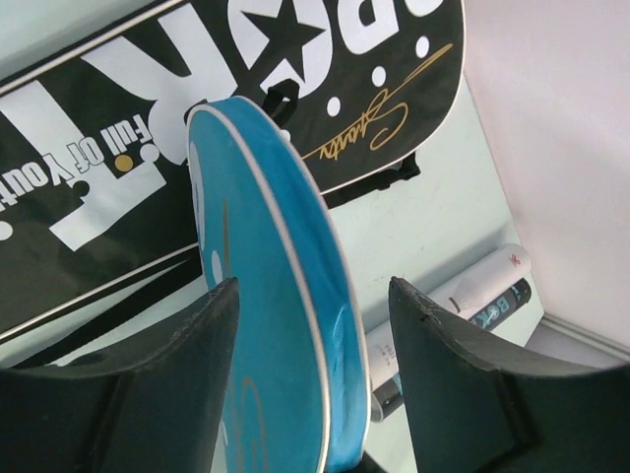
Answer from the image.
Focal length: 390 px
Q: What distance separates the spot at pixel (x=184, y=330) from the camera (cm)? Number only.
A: 9.3
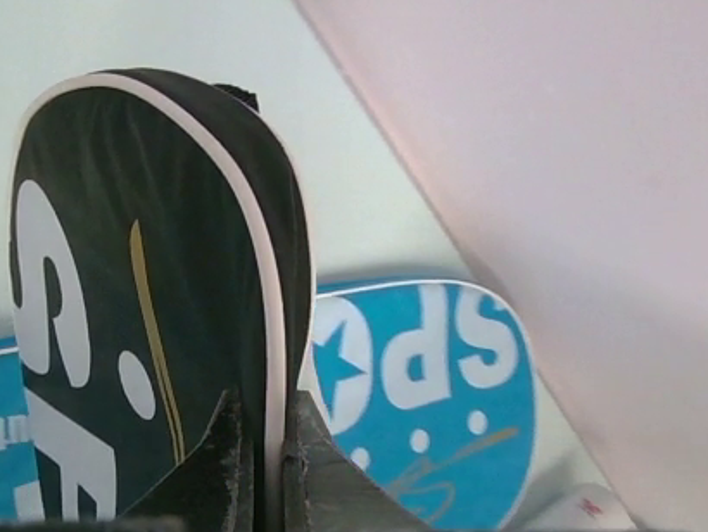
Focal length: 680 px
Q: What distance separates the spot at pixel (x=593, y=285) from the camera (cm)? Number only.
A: 59.3
